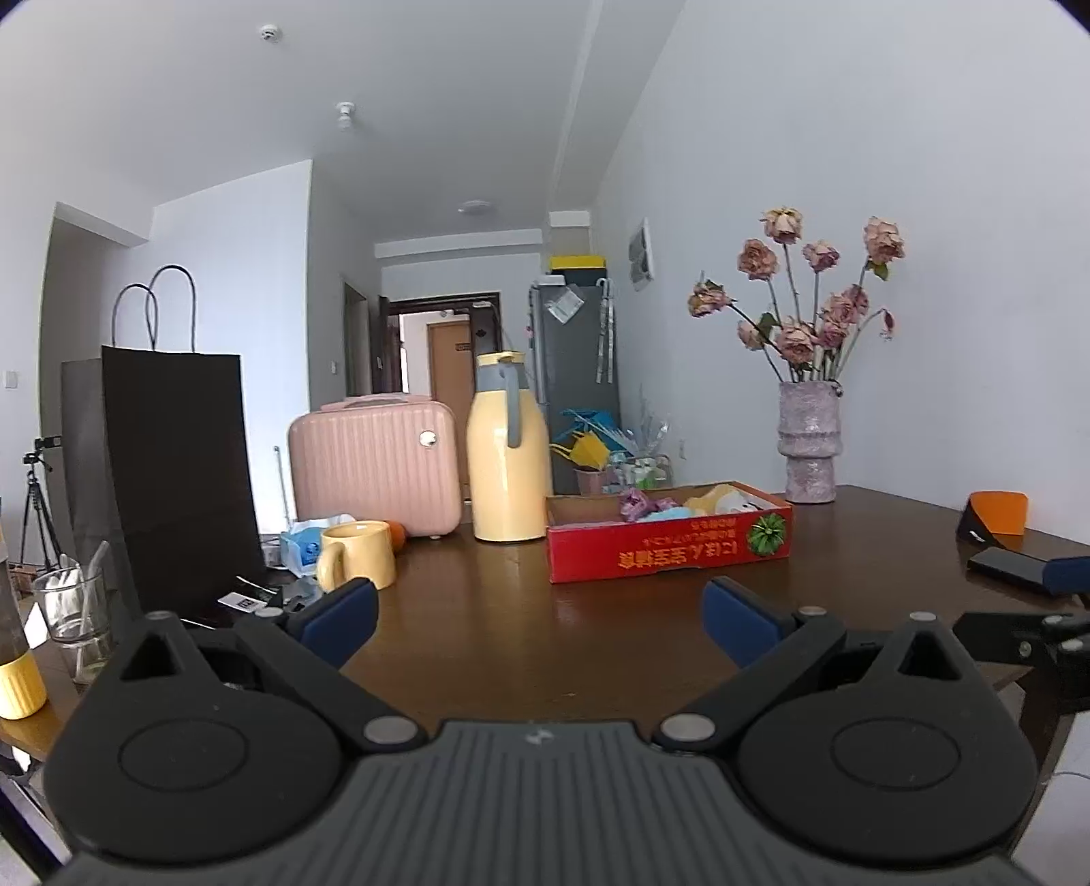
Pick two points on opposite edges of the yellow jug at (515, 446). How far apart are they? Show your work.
Actual size: about 13.4 cm
Endpoints: (466, 450), (549, 444)
Size in the image = sqrt((549 - 466)^2 + (450 - 444)^2) = 83 px
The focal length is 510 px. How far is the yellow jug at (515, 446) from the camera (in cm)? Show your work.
Depth = focal length * actual size / size in the image = 510 * 13.4 / 83 = 82.3 cm
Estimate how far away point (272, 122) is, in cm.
209.4
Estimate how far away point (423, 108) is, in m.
2.29
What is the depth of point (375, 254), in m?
4.47
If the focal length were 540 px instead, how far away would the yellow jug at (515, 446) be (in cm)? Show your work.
Depth = focal length * actual size / size in the image = 540 * 13.4 / 83 = 87.2 cm
